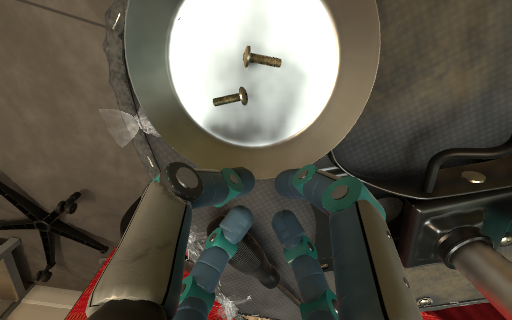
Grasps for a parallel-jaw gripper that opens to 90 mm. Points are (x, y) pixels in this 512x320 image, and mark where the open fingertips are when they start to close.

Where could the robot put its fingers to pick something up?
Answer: [[261, 82], [263, 25]]

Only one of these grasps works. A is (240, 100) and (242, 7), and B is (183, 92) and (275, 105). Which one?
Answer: B

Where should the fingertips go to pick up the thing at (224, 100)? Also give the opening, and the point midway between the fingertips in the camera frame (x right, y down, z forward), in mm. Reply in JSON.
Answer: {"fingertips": [[225, 70], [238, 119]], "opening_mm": 36, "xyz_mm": [-17, -47, 157]}

